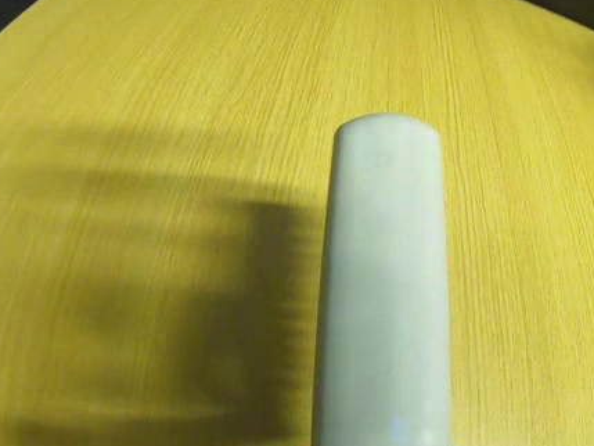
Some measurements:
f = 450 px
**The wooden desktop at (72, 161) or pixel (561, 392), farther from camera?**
wooden desktop at (72, 161)

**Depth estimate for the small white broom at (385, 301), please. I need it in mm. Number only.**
118

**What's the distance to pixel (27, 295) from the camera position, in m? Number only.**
0.228

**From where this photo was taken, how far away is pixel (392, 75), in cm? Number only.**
36.5

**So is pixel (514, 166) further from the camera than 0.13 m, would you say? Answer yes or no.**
yes

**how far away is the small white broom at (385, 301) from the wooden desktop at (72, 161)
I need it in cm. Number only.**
25.3

